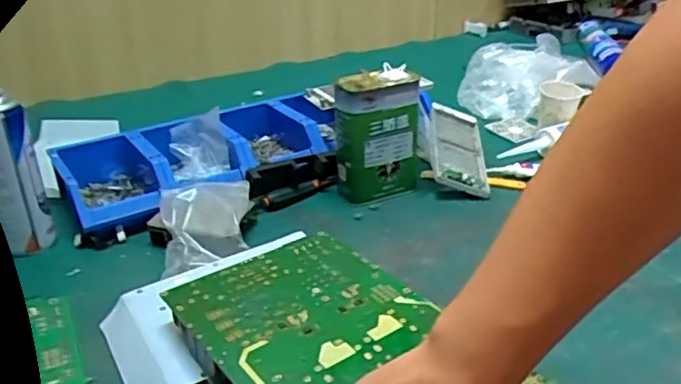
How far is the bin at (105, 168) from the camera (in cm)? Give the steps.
Opposite edges: (94, 140), (131, 225)
Physical size ~ 13.2 cm
Apparent size = sqrt((131 - 94)**2 + (225 - 140)**2) = 93 px
Focal length ~ 620 px
Distance = focal length * physical size / apparent size = 620 * 13.2 / 93 = 88.0 cm
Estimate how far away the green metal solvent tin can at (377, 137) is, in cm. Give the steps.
Opposite edges: (376, 71), (376, 199)
Physical size ~ 18.6 cm
Apparent size = 199 - 71 = 128 px
Distance = focal length * physical size / apparent size = 620 * 18.6 / 128 = 90.1 cm
